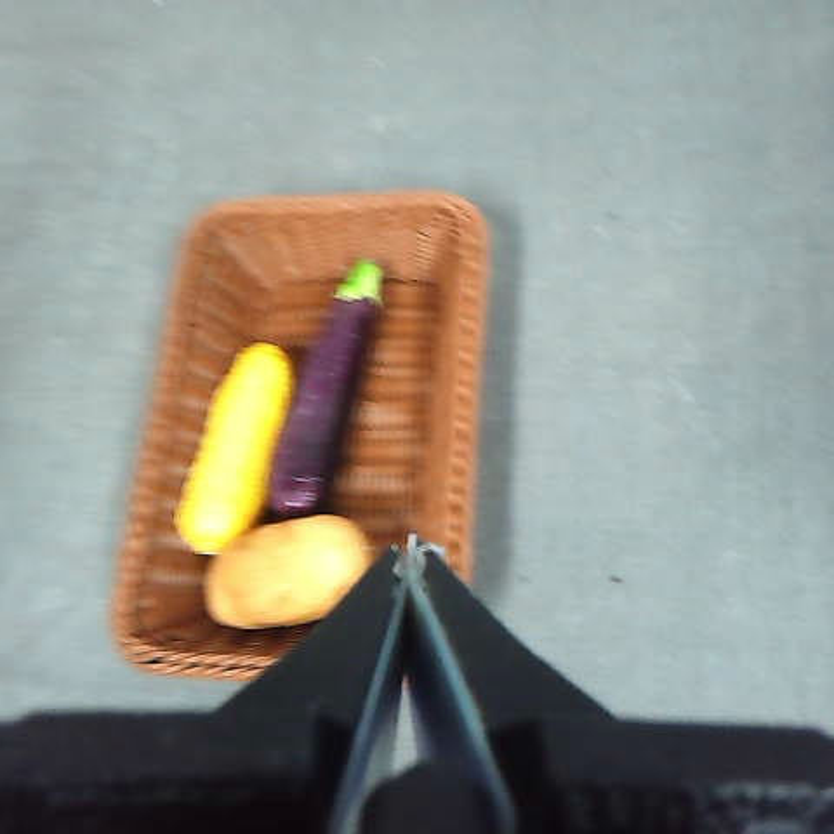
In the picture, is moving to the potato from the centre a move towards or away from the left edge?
Towards
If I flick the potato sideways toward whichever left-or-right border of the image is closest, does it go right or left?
Left
